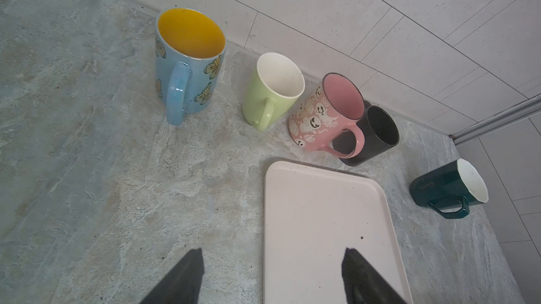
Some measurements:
Imagine looking back at the camera from the far side of the scene. Would the black mug at column 374, row 115 be on your left or right compared to the blue butterfly mug at column 191, row 40?
(A) left (B) right
(A)
Of the blue butterfly mug at column 191, row 40 or the light green mug at column 279, row 85, which would a right-moving sweep hit last?
(A) the blue butterfly mug (B) the light green mug
(B)
If someone said the camera shows the black mug at column 374, row 115 on the gripper's left, would you agree or disagree?
(A) agree (B) disagree
(B)
